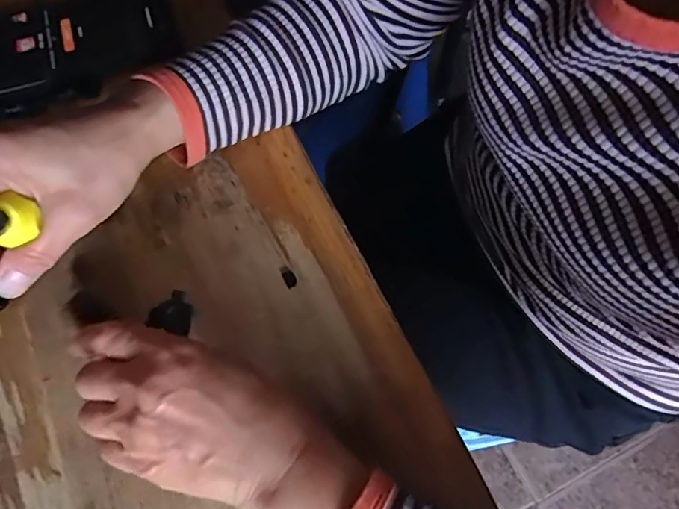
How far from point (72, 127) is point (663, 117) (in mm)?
262

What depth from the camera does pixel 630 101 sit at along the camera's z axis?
19.5 cm

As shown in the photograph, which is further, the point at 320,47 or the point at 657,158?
the point at 320,47

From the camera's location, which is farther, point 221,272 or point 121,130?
point 221,272

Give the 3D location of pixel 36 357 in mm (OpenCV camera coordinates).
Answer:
(-185, 63, 310)

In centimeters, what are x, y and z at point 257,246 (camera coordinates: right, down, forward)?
(-5.4, -0.5, 33.2)

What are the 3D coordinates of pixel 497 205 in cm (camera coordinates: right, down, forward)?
(11.3, -3.5, 36.3)

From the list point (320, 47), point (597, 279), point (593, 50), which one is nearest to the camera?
point (593, 50)

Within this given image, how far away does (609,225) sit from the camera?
0.217m

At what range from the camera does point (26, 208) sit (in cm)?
24.5

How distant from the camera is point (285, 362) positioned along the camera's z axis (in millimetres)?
298

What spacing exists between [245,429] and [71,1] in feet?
1.238

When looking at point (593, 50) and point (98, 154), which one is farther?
point (98, 154)

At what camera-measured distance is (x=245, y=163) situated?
354mm

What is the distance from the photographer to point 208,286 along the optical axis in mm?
322

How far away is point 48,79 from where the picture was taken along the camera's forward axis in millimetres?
371

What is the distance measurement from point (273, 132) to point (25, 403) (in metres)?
0.230

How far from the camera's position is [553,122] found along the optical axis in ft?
0.740

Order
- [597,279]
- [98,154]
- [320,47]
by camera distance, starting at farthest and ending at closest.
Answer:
[320,47]
[98,154]
[597,279]

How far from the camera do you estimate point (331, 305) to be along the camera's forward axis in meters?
0.312

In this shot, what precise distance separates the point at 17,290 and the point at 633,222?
29.6 cm

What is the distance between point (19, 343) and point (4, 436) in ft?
0.178

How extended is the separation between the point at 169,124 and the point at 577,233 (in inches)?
8.80
